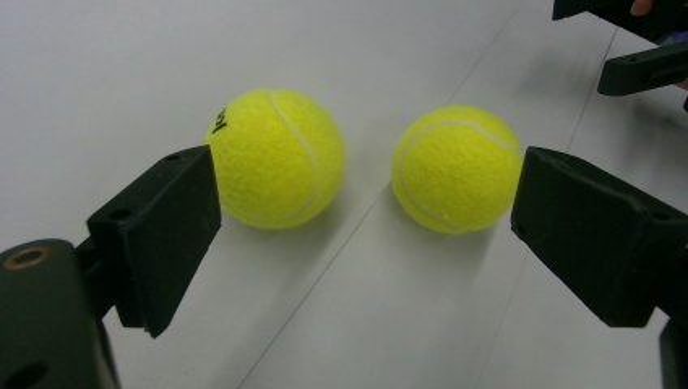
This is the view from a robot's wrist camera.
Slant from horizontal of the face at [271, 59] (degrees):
0
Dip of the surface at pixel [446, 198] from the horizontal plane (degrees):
64
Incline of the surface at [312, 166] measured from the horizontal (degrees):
46
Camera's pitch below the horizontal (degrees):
59
